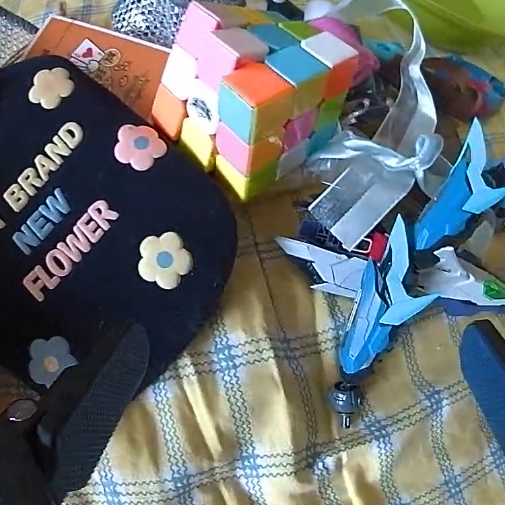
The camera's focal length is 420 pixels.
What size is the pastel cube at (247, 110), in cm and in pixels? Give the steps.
Physical span ≈ 2.4 cm
Opposite edges: (232, 130), (277, 75)
Apparent span = √((277 - 232)² + (130 - 75)²) = 71 px
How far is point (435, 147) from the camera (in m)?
0.17
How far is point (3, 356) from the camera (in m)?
0.12
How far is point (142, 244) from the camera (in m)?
0.15
